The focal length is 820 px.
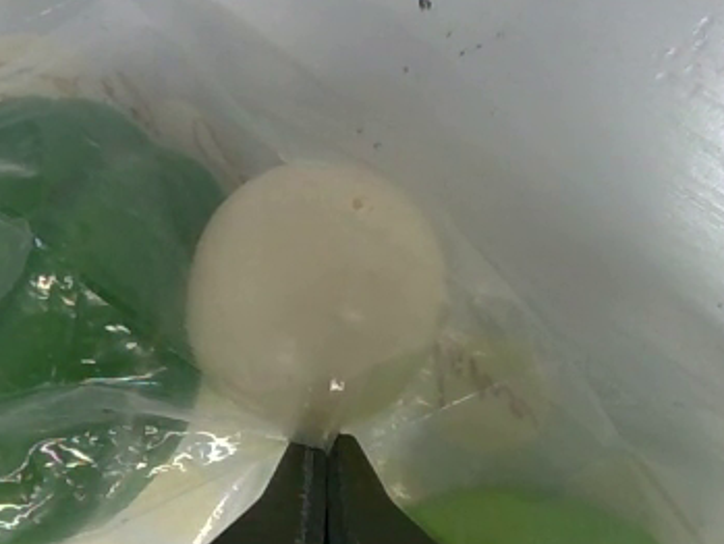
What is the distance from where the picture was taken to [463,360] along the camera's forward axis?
17.0 cm

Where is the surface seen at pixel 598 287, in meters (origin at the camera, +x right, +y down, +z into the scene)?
(0.046, 0.003, 0.162)

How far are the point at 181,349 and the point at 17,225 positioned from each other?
40 mm

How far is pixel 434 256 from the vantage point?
166 millimetres

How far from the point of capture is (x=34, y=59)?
182 mm

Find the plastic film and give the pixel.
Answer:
(324, 385)

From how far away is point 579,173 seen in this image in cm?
15.7

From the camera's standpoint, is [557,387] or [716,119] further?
[557,387]

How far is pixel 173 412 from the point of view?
0.547 feet

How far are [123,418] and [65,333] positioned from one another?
2.2 centimetres

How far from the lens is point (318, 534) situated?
9.5 cm

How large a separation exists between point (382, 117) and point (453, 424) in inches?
2.56

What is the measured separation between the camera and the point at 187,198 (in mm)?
174

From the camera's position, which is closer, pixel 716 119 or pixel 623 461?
pixel 716 119

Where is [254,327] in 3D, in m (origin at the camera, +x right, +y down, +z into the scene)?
(-0.021, 0.011, 0.158)

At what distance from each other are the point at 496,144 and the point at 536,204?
14mm

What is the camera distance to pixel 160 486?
0.177 m
